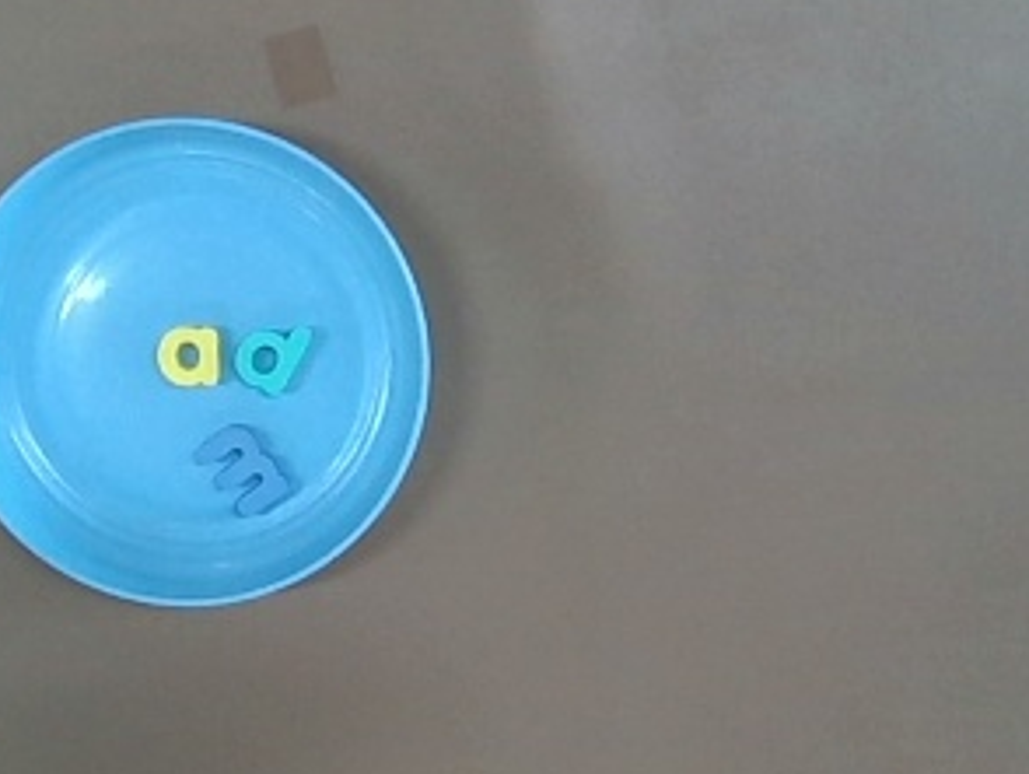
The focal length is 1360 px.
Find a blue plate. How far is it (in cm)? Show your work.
Pixel: (194, 467)
Opposite edges: (185, 120), (185, 604)
Apparent span = 604 - 120 = 484 px
Physical span ≈ 19.7 cm
Depth = focal length * physical span / apparent span = 1360 * 19.7 / 484 = 55.4 cm
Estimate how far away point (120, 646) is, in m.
0.581
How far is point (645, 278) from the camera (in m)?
0.569
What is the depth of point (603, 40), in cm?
56.0
